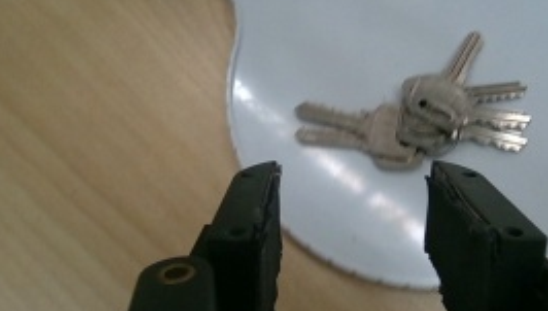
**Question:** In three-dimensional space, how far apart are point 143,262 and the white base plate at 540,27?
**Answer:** 19.9 cm

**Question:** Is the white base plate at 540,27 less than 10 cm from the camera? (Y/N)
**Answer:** N

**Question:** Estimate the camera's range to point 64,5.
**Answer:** 24.0 cm

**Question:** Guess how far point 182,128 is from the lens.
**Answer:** 20.9 cm

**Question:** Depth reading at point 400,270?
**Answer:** 16.3 cm

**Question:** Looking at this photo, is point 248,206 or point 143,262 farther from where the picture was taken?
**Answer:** point 143,262

